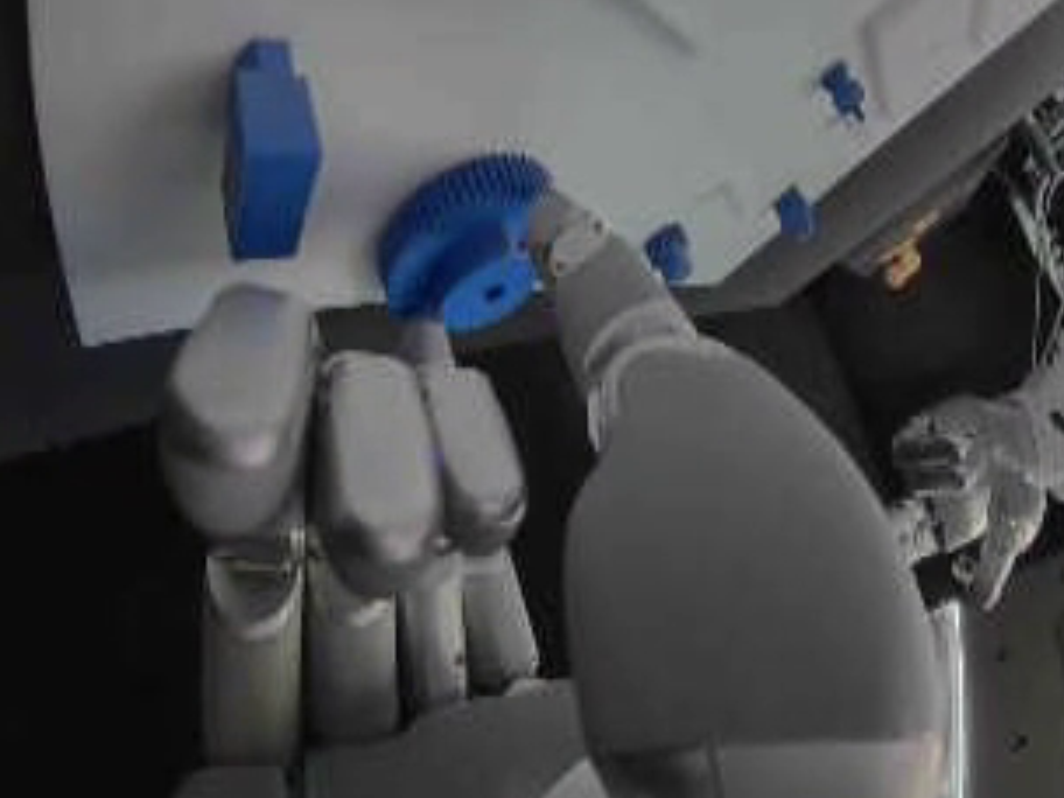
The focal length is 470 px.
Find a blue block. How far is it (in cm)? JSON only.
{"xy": [264, 148], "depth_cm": 5.7}
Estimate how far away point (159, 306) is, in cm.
9.8
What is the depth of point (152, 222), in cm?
7.8
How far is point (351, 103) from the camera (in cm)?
8.6
